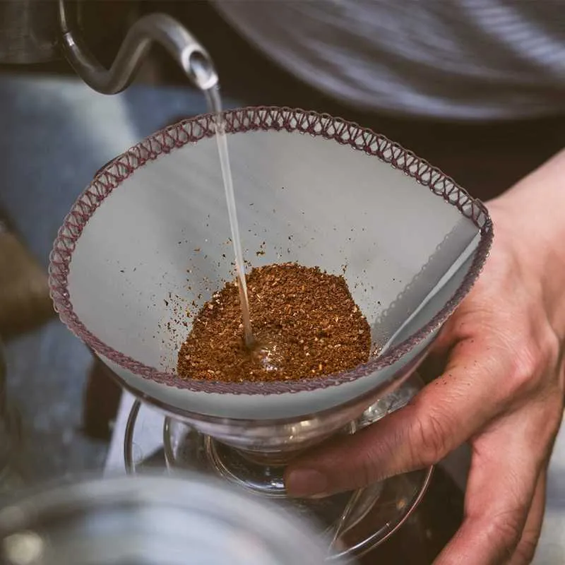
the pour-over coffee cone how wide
130 millimeters
